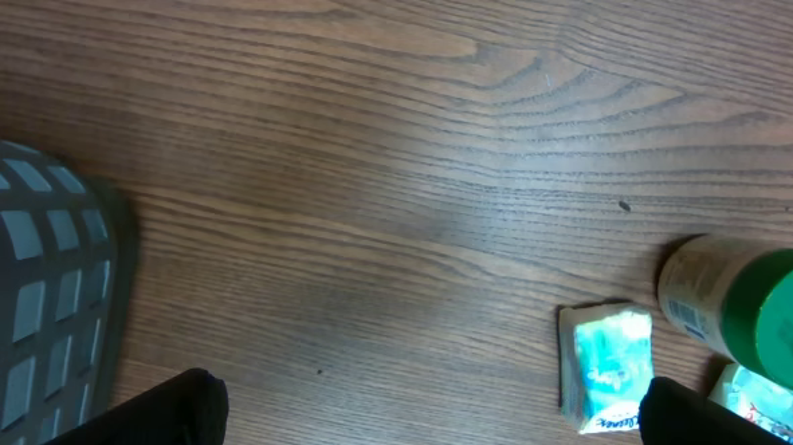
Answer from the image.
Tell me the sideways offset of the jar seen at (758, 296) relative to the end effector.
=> 15.2 cm right to line up with the jar seen at (758, 296).
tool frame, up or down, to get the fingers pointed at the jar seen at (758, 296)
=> For pointing at the jar seen at (758, 296), the required vertical shift in the gripper's own frame is down.
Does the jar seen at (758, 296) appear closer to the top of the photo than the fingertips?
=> Yes.
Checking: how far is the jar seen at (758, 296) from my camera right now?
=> Its depth is about 19.9 cm.
